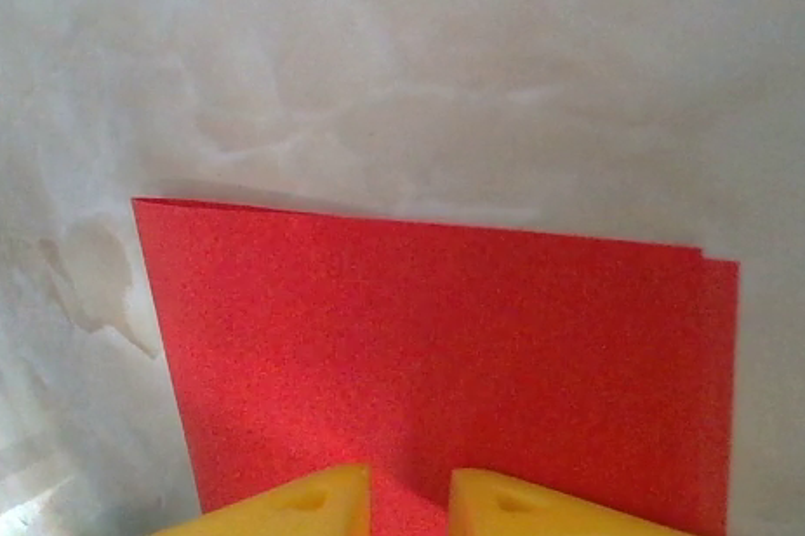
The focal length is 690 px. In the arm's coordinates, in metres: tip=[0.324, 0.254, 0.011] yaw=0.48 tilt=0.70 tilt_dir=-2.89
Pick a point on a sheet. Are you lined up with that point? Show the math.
Sheet: at (439, 338)
Where the gripper would land if lowered vertically: (432, 493)
Offset right in the picture ≈ 0.001 m
Offset up in the picture ≈ 0.024 m
Picture right, in the arm's axes = (cos(yaw), sin(yaw)) = (cos(0.48), sin(0.48)) = (0.887, 0.462)
Picture up, in the arm's axes = (-sin(yaw), cos(yaw)) = (-0.462, 0.887)
Move = offset right · picture right + offset up · picture up = 0.001 · (0.887, 0.462) + 0.024 · (-0.462, 0.887) = (-0.010, 0.022) m
Goal = tip + move = (0.324, 0.254) + (-0.010, 0.022) = (0.314, 0.276) m
Distance to move = √((-0.010)² + 0.022²) = 0.024 m
Lined up (within 0.02 m)? 0.024 ≥ 0.02, so no
